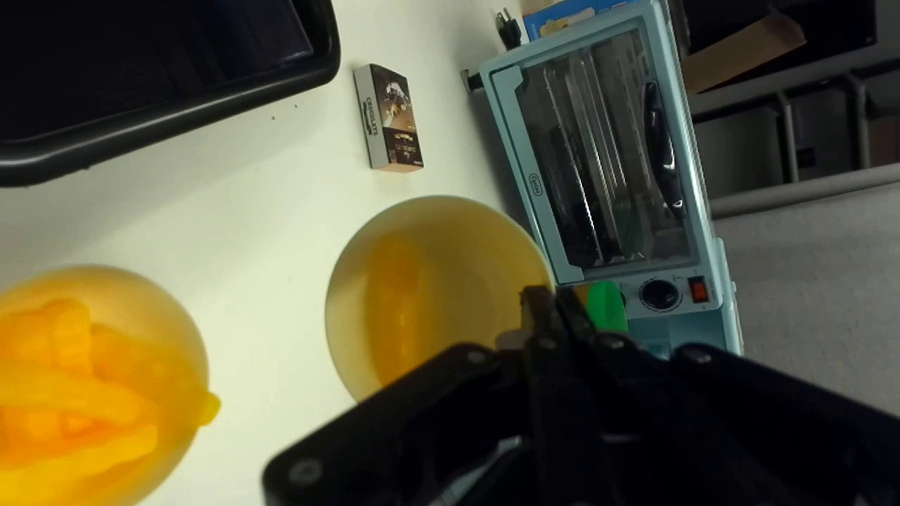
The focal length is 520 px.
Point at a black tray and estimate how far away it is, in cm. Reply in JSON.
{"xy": [169, 113], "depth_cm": 22.8}
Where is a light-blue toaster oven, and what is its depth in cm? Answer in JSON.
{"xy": [605, 161], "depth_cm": 56.2}
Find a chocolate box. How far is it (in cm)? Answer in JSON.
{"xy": [394, 116], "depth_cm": 39.4}
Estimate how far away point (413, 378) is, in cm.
11.3
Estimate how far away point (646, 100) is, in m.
0.519
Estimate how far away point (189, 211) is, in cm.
24.9
